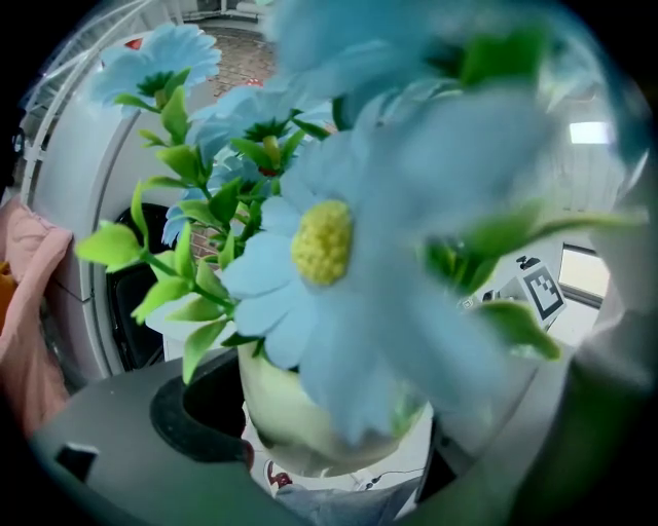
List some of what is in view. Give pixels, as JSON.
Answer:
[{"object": "blooms", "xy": [324, 241]}, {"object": "pot", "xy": [308, 411]}]

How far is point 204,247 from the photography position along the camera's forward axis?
723mm
